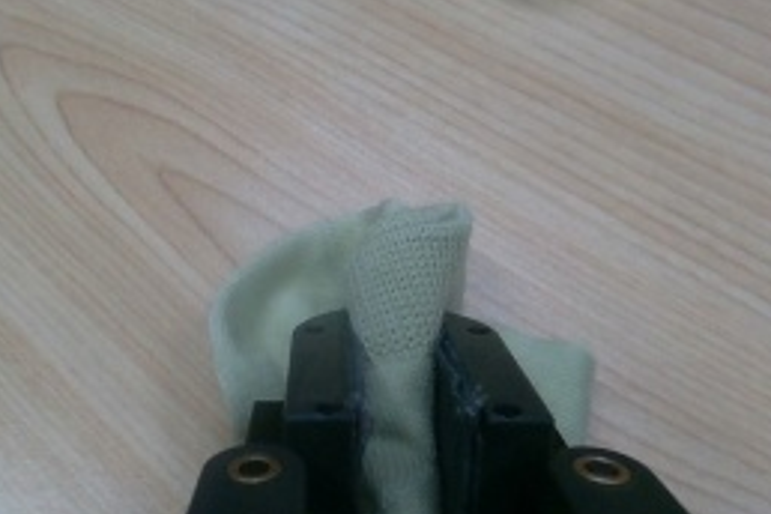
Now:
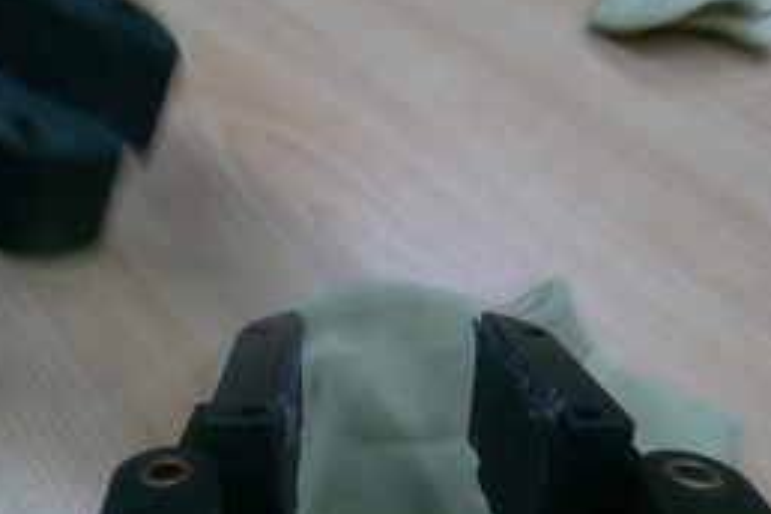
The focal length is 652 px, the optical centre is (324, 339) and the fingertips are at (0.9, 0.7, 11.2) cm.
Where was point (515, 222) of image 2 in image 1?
[392, 163]
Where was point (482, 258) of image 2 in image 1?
[357, 207]
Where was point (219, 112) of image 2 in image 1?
[47, 77]
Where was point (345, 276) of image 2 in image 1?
[198, 244]
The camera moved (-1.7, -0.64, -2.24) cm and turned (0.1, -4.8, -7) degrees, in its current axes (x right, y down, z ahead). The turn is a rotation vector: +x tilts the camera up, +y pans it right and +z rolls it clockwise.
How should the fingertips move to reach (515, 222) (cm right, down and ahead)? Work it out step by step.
In image 1: (392, 163)
Lens distortion: small
Corrected for the turn = (392, 163) rotated by (-0.1, 4.8, 7) degrees = (469, 175)
Parallax in y = 175 − 222 = -47 px
Pixels from centre = 175 − 339 = -164 px
Depth = (focal length × move down − pixels from centre × move ahead) ÷ parallax = (652 × (-0.64) − (-164) × (-2.24)) ÷ (-47) = (-417.28 − 367.36) ÷ (-47) = -784.64 ÷ (-47) = 16.7 cm
Right of the camera = (x − centre x) × depth ÷ focal length = (515 − 324) × 16.7 ÷ 652 = 4.9 cm
Down from the camera = (y − centre y) × depth ÷ focal length = (222 − 339) × 16.7 ÷ 652 = -3.0 cm
Offset = (right, down, depth) − fingertips = (4.9, -3.0, 16.7) − (0.9, 0.7, 11.2) = (4.0, -3.7, 5.5) cm
Would closing now pinch that exact spot? no
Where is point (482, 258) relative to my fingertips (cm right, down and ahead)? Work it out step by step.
In image 1: (357, 207)
Lens distortion: small
Corrected for the turn = (357, 207) rotated by (-0.1, 4.8, 7) degrees = (428, 215)
Parallax in x = 428 − 482 = -54 px
Pixels from centre = 428 − 324 = 104 px
Depth = (focal length × move right − pixels from centre × move ahead) ÷ parallax = (652 × (-1.7) − 104 × (-2.24)) ÷ (-54) = (-1108.4 − (-232.96)) ÷ (-54) = -875.44 ÷ (-54) = 16.2 cm
Right of the camera = (x − centre x) × depth ÷ focal length = (482 − 324) × 16.2 ÷ 652 = 3.9 cm
Down from the camera = (y − centre y) × depth ÷ focal length = (258 − 339) × 16.2 ÷ 652 = -2.0 cm
Offset = (right, down, depth) − fingertips = (3.9, -2.0, 16.2) − (0.9, 0.7, 11.2) = (3.0, -2.7, 5.0) cm
Would closing now pinch that exact spot? no
